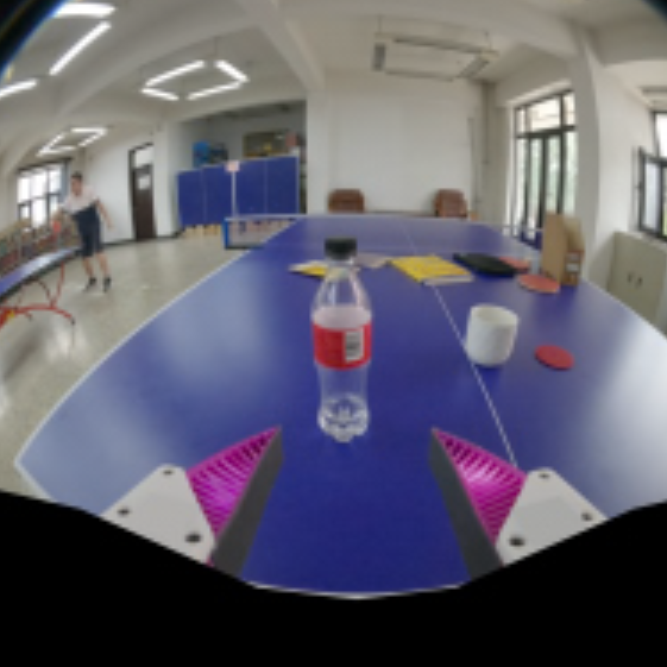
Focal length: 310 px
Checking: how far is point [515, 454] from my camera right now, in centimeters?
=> roughly 32.0 cm
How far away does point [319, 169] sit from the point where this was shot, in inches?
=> roughly 223.1 in
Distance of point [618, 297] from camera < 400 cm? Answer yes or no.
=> yes
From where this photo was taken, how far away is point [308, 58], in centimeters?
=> roughly 324.9 cm
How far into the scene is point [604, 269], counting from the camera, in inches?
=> roughly 95.6 in
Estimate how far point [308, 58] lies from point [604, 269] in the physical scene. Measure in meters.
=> roughly 4.935 m
